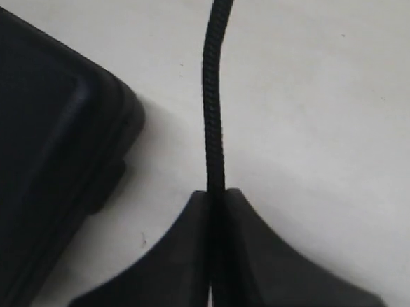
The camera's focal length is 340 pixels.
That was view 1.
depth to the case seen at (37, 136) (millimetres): 126
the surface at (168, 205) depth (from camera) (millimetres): 181
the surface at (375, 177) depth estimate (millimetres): 167
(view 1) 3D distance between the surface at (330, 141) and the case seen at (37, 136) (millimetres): 131
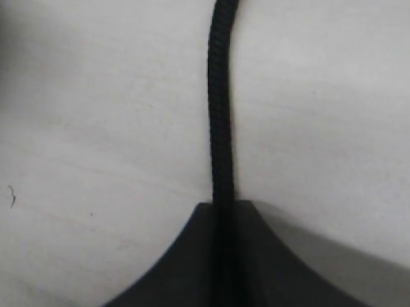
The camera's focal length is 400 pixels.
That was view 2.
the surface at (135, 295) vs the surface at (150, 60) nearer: surface at (135, 295)
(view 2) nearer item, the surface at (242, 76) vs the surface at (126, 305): surface at (126, 305)
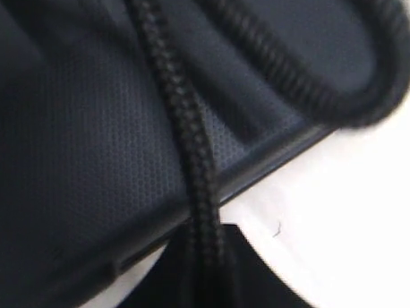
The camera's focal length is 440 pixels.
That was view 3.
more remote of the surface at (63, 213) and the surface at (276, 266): surface at (276, 266)
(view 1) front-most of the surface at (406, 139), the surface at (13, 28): surface at (13, 28)
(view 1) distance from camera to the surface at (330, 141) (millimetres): 172
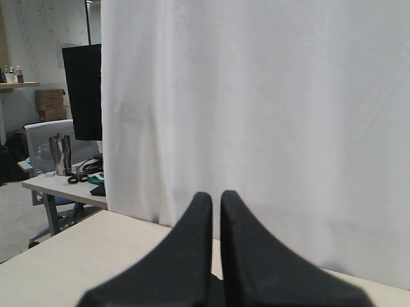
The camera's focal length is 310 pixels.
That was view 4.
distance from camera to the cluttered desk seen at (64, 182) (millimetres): 1368
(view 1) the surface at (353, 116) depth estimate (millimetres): 172
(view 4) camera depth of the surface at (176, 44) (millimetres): 804
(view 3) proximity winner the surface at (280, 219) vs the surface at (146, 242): surface at (146, 242)
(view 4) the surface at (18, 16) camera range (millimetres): 4587
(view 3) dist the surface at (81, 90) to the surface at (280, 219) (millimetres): 108
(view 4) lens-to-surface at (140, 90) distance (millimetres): 870
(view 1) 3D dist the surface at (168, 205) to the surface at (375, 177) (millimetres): 102
